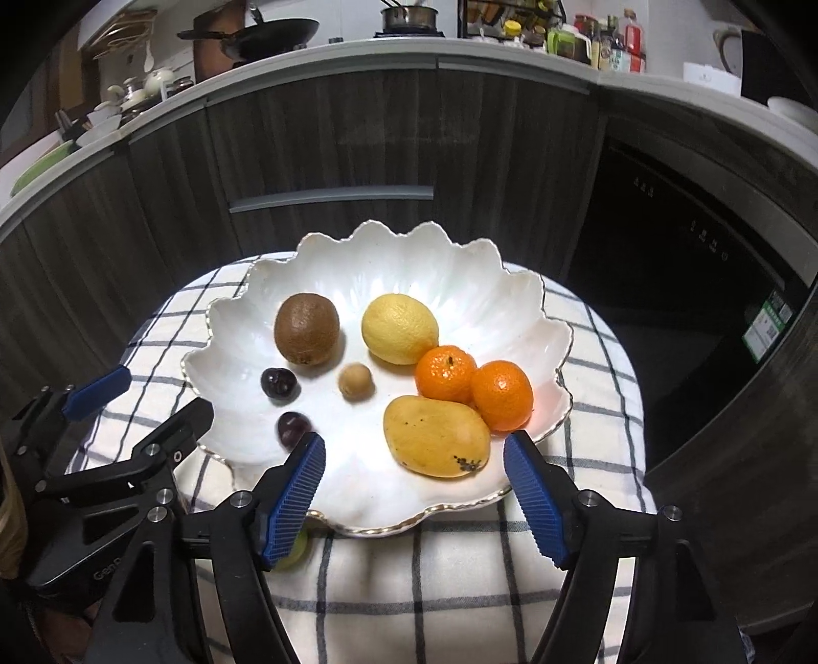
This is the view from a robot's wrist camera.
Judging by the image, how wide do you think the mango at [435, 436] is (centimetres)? I'd put it at 4.7 cm.
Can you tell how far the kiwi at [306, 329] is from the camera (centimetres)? Depth: 23.3 cm.
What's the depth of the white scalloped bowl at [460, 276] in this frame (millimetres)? 297 mm.
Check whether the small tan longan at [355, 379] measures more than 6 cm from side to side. nope
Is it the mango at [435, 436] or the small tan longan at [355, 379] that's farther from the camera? It's the small tan longan.
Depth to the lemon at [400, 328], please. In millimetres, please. Roughly 229 mm from the viewpoint.
